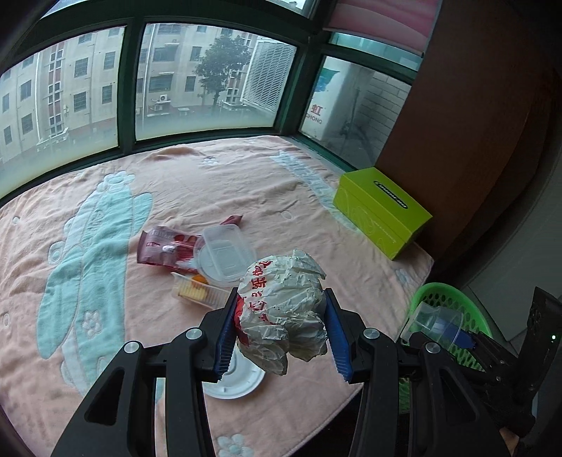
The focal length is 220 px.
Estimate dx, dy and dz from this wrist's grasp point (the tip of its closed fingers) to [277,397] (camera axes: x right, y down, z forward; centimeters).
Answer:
(-0.3, 14.8, 7.2)

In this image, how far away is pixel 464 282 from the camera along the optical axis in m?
0.597

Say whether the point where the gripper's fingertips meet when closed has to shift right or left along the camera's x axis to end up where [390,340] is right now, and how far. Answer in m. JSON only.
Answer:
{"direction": "right", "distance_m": 0.043}

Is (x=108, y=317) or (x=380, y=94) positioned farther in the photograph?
(x=380, y=94)

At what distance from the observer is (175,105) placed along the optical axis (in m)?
0.514

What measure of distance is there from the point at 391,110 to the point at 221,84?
955mm

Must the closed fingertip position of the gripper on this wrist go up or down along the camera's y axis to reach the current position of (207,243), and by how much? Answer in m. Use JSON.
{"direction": "up", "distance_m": 0.029}

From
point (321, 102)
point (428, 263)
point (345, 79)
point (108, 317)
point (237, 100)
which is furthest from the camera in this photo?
point (321, 102)

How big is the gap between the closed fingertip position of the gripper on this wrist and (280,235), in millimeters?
270

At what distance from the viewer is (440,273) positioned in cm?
75.6

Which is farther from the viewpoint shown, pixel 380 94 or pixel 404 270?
pixel 380 94

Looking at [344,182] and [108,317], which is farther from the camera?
[344,182]

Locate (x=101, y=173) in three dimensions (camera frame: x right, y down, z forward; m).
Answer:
(-0.456, -0.168, 0.390)

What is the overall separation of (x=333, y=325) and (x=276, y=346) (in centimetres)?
2.8

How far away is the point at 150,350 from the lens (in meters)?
0.068

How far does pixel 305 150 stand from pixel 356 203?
409mm

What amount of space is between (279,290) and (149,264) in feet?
0.815

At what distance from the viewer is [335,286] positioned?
344mm

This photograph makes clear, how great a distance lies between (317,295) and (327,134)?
109.9 cm

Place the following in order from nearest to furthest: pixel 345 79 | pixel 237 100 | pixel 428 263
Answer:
pixel 428 263
pixel 237 100
pixel 345 79

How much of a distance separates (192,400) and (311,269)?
0.275ft

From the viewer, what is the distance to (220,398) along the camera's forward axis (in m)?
0.174

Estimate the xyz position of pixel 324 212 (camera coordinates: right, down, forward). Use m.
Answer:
(0.100, -0.061, 0.486)

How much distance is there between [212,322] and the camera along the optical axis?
3.40 inches

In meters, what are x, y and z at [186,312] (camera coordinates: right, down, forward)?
(-0.122, 0.095, 0.252)

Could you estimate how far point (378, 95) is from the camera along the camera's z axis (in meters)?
0.973

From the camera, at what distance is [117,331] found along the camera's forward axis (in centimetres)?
19.8
